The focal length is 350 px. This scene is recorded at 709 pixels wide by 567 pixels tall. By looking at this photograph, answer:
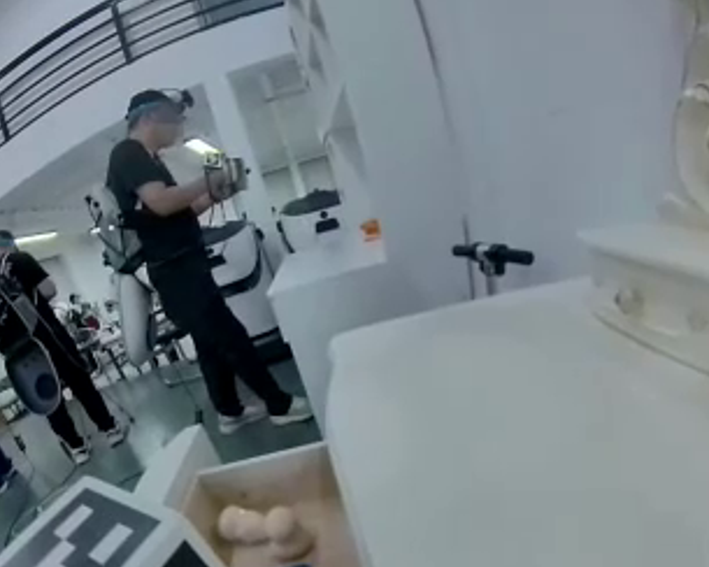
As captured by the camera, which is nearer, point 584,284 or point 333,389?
point 333,389

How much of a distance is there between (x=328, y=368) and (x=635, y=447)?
972mm

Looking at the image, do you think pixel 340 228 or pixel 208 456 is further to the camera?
pixel 340 228

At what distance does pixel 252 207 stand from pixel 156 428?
1.934m

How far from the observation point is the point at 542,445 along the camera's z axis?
19.8cm

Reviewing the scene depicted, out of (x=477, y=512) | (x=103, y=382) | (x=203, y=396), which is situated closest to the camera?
(x=477, y=512)

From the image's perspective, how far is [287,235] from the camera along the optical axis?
2.566 metres

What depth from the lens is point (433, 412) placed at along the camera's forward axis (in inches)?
10.30

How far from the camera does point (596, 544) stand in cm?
11.9

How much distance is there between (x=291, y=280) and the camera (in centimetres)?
115.0

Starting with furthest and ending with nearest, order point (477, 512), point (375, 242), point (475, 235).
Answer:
1. point (375, 242)
2. point (475, 235)
3. point (477, 512)

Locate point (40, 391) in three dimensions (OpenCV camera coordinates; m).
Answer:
(-1.759, 0.461, 1.488)

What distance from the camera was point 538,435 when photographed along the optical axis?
0.208 m

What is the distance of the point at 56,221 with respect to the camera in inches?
149.39

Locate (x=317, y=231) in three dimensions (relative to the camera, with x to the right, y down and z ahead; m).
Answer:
(-0.248, -0.359, 2.482)

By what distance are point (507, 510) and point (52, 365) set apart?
2.277 m

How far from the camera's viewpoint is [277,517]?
280mm

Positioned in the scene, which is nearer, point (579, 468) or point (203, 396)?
point (579, 468)

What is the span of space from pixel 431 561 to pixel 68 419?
8.564ft

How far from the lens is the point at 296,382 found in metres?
2.026

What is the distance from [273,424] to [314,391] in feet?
2.493

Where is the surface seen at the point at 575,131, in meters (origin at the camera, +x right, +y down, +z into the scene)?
(0.339, -0.258, 0.533)

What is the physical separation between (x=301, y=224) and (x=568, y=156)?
2054 millimetres
